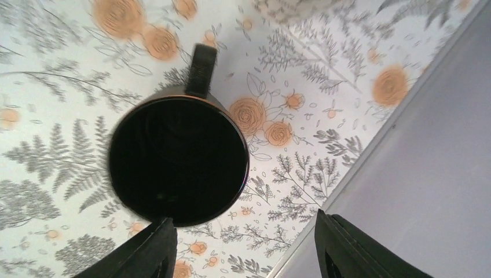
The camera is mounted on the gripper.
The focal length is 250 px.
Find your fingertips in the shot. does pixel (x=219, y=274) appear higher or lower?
lower
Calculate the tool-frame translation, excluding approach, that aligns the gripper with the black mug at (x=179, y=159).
0.070 metres to the left / 0.046 metres down
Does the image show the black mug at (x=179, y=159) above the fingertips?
yes
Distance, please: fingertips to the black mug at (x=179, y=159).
0.157 metres
